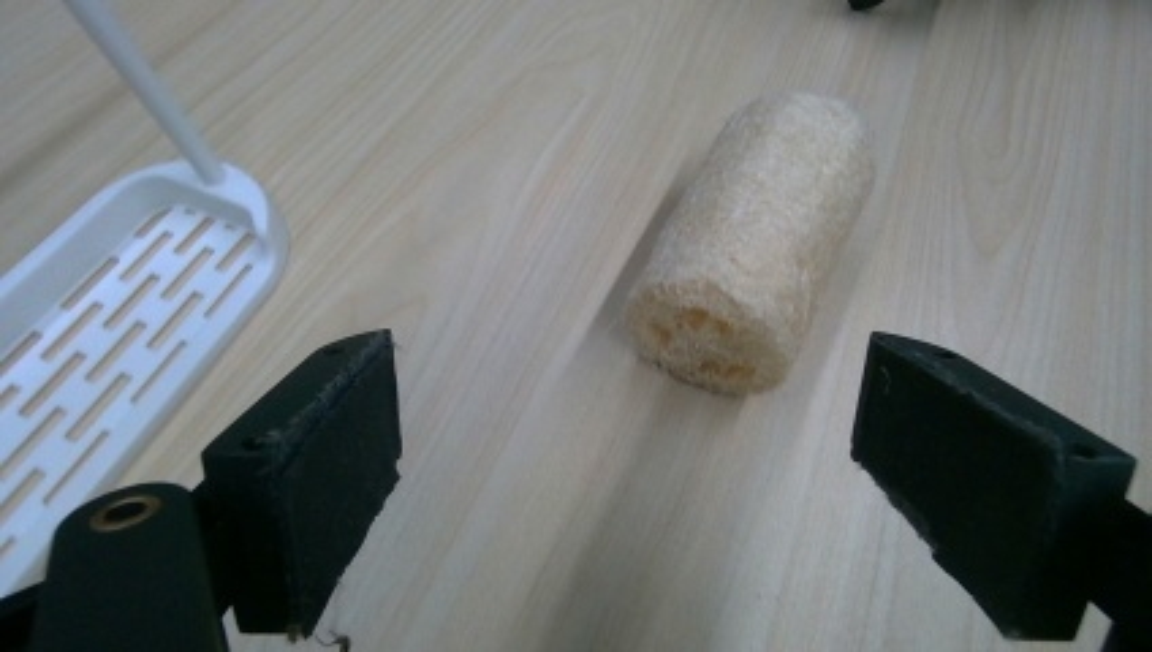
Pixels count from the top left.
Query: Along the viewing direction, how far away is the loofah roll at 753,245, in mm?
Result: roughly 145 millimeters
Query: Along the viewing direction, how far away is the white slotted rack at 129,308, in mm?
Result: roughly 188 millimeters
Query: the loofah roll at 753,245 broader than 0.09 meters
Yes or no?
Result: no
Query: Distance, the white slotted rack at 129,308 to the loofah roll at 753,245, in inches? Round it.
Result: roughly 8 inches
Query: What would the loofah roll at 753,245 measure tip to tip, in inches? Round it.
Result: roughly 4 inches
